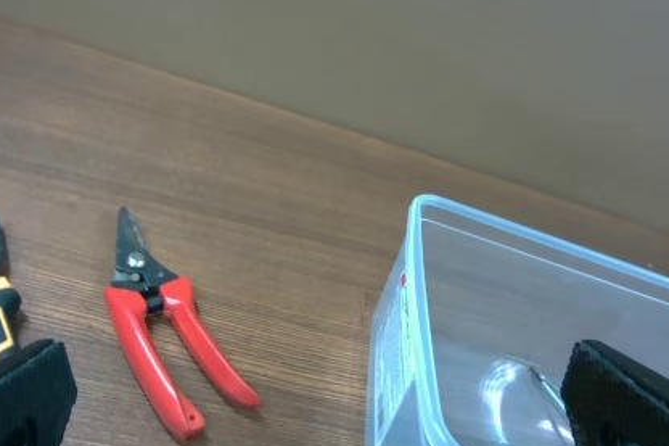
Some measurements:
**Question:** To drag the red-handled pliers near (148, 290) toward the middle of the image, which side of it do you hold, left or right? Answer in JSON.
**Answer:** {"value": "right"}

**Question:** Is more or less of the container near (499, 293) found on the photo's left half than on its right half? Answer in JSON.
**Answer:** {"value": "less"}

